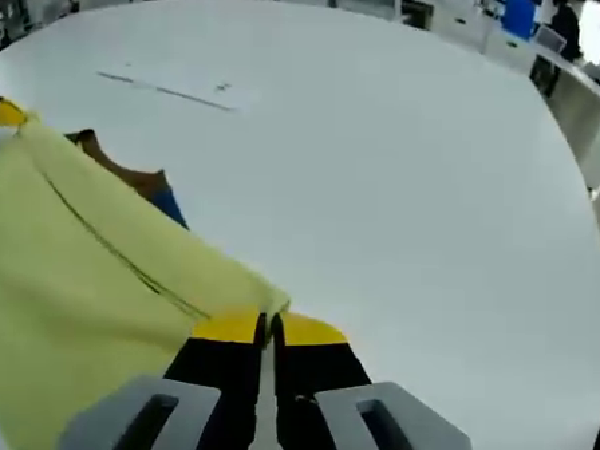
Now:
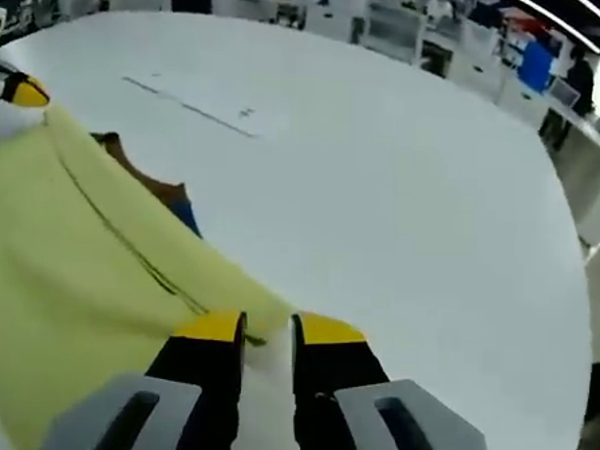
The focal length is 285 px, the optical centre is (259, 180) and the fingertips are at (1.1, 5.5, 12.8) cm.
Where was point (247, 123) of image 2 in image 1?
[224, 98]
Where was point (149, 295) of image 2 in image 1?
[135, 297]
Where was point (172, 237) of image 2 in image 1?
[154, 231]
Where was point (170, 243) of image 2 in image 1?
[153, 238]
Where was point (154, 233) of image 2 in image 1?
[136, 230]
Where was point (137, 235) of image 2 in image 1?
[119, 236]
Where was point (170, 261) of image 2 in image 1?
[154, 259]
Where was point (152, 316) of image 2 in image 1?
[141, 319]
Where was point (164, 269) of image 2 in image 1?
[147, 268]
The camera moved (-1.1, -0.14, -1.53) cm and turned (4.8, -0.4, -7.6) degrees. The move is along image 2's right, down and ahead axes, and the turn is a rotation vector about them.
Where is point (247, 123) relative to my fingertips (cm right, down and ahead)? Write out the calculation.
Same point in image 1: (224, 98)
Lens distortion: small
Without the rotation = (224, 98) rotated by (-4.8, 0.4, 7.6) degrees = (236, 120)
Disparity in x = 236 - 247 = -11 px
Pixels from centre = 236 - 259 = -23 px
Depth = (focal length · move right - pixels from centre · move ahead) / disparity = (285 · (-1.1) - (-23) · (-1.53)) / (-11) = (-313.5 - 35.19) / (-11) = -348.69 / (-11) = 31.7 cm
Right of the camera = (x - centre x) · depth / focal length = (247 - 259) · 31.7 / 285 = -1.3 cm
Down from the camera = (y - centre y) · depth / focal length = (123 - 180) · 31.7 / 285 = -6.3 cm
Offset = (right, down, depth) - fingertips = (-1.3, -6.3, 31.7) - (1.1, 5.5, 12.8) = (-2.4, -11.8, 18.9) cm
Is that point where the fingertips would close? no
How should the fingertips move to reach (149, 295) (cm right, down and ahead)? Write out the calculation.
Same point in image 1: (135, 297)
Lens distortion: too large to triangulate
Estimated depth ≈ 14.4 cm
Right of the camera ≈ -6.3 cm
Down from the camera ≈ 6.5 cm
Offset = (right, down, depth) - fingertips = (-6.3, 6.5, 14.4) - (1.1, 5.5, 12.8) = (-7.4, 1.0, 1.6) cm
Is that point where the fingertips would close? no
